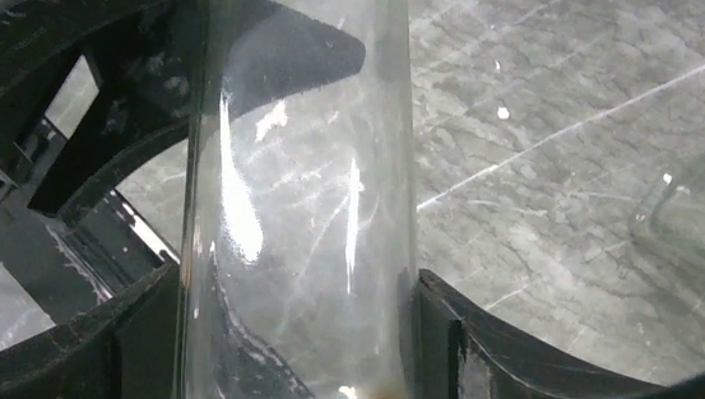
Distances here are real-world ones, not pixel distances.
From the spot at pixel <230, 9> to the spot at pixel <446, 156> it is 243mm.
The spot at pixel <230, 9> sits 136mm from the camera.
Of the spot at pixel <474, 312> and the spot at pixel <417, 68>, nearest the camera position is the spot at pixel <474, 312>.
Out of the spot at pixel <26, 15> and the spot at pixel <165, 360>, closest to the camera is the spot at pixel <26, 15>.
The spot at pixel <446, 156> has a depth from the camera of 360mm.
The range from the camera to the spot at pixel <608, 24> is 337mm.
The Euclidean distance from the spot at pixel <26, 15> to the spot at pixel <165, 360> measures 78mm.
